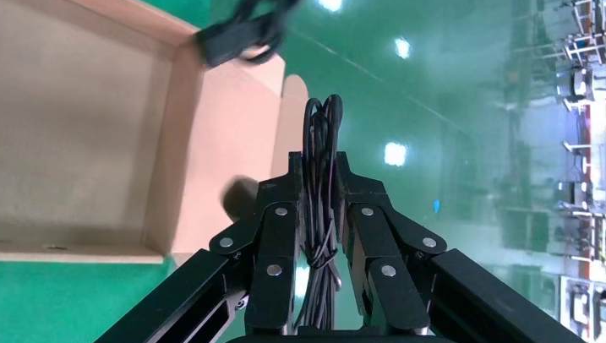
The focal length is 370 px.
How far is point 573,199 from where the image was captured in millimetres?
4396

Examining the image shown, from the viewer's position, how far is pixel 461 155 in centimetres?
238.2

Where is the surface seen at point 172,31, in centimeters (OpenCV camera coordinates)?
(-14.6, -15.7, 40.5)

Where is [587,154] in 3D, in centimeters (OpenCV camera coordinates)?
(324.2, -19.9, 421.3)

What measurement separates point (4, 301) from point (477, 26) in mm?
2972

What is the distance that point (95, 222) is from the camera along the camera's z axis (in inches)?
14.58

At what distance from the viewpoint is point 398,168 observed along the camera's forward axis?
6.000ft

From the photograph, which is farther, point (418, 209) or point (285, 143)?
point (418, 209)

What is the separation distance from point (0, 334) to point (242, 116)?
1.085 feet

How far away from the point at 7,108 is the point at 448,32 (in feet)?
7.922

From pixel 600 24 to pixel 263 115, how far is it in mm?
5098

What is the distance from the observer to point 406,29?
192.8 centimetres

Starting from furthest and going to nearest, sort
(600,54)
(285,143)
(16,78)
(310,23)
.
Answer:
(600,54) > (310,23) > (285,143) > (16,78)

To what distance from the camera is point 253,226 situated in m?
0.109

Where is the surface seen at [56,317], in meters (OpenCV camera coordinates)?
(-0.232, 0.137, 0.342)

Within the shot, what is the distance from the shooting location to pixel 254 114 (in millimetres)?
506

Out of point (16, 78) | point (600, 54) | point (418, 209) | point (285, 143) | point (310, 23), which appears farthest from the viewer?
point (600, 54)

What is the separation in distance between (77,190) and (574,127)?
17.786 feet

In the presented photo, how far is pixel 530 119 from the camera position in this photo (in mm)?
3458

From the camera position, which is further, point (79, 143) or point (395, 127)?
point (395, 127)

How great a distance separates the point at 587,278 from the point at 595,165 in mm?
1277

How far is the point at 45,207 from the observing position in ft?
1.108

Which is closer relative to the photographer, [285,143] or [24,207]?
[24,207]
